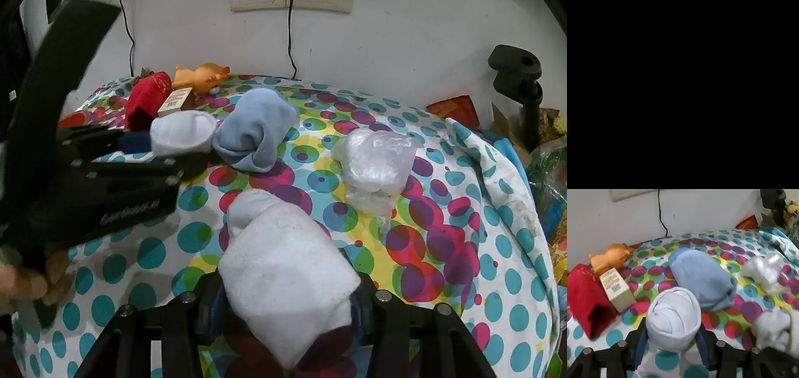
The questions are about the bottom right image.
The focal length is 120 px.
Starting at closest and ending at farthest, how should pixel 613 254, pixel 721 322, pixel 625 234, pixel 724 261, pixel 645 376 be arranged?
pixel 645 376 < pixel 721 322 < pixel 613 254 < pixel 724 261 < pixel 625 234

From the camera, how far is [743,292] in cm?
15.8

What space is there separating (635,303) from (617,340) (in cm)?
5.5

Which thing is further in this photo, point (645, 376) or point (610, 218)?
point (610, 218)

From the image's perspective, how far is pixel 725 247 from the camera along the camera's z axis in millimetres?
234

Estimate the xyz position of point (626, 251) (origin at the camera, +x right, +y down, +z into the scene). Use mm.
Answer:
(-95, -55, 185)

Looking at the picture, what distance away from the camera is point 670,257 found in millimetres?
171

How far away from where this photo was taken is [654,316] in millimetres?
86

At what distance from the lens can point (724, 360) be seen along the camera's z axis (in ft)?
0.198

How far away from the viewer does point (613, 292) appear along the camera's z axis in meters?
0.128

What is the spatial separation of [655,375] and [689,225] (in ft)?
0.949

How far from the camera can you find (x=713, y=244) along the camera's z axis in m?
0.243

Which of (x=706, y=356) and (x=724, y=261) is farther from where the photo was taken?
(x=724, y=261)

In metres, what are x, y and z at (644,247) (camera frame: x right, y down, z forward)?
(-0.082, -0.076, 0.242)

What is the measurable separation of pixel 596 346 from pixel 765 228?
19.44 inches

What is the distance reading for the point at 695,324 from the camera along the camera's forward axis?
9.7 cm

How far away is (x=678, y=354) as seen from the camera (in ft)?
0.357

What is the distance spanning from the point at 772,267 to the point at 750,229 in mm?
225

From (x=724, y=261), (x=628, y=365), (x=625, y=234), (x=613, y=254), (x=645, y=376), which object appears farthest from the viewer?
(x=625, y=234)

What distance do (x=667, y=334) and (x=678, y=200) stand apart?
9.86 inches

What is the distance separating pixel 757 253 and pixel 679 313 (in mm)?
230

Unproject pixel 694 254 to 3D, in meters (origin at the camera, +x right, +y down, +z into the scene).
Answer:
(0.015, -0.037, 0.150)

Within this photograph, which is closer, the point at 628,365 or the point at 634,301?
the point at 628,365
